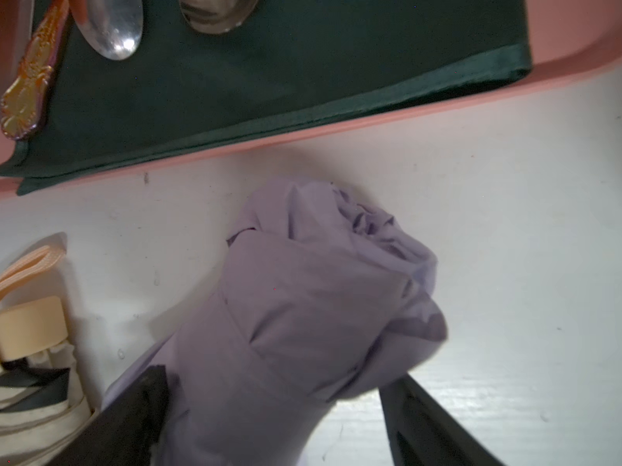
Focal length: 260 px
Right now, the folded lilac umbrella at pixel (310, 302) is 40 millimetres from the gripper tips.
